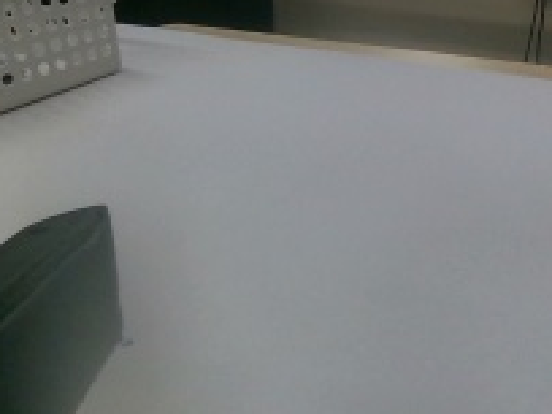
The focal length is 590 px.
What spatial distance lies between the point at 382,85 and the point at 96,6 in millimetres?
242

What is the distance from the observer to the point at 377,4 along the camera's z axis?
5.322 feet

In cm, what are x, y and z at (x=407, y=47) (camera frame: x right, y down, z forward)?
(37.6, -45.5, 162.7)

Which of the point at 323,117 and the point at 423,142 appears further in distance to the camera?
the point at 323,117

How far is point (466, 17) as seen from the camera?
58.58 inches

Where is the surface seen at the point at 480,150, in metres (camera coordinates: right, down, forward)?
(0.119, -0.033, 0.329)

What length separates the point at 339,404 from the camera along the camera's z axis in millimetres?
186

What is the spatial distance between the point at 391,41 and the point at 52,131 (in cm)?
139.1

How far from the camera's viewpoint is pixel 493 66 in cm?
52.4

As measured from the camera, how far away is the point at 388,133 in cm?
36.2

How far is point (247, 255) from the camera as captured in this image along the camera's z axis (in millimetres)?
263

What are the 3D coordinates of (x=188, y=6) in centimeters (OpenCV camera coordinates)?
(-17.6, -41.1, 121.9)

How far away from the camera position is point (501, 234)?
0.25m

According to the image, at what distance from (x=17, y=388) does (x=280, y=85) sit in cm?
40.8

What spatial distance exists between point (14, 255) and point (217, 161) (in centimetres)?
27.3

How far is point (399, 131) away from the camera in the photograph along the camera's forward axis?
0.36 m

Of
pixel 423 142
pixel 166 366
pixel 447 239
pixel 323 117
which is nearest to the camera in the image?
pixel 166 366

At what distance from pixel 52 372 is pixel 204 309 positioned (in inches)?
6.24

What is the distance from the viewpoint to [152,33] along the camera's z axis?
2.098 ft

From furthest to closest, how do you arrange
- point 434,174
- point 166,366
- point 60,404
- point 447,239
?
1. point 434,174
2. point 447,239
3. point 166,366
4. point 60,404

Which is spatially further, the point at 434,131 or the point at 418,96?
the point at 418,96

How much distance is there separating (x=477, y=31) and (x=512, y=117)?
1.25 meters

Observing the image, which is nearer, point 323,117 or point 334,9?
point 323,117
